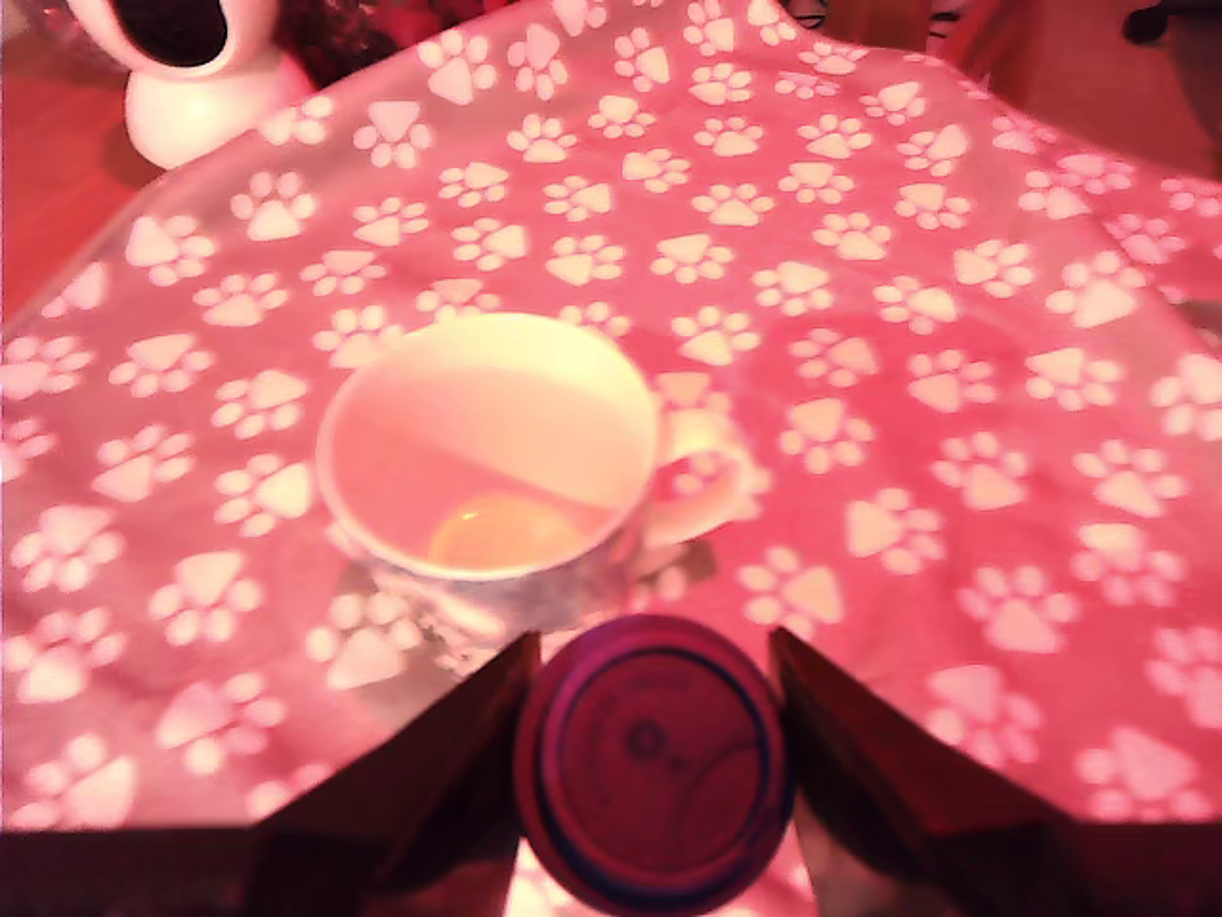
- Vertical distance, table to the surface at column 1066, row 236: 1.6 cm
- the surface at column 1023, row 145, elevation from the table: 1.8 cm
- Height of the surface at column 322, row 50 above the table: 2.4 cm
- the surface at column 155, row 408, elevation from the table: 0.0 cm
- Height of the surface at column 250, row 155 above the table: 2.9 cm
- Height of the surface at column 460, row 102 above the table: 2.3 cm
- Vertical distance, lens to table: 24.1 cm
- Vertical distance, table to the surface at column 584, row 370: 6.8 cm
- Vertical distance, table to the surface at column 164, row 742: 0.0 cm
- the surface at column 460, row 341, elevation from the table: 7.2 cm
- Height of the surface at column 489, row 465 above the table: 2.4 cm
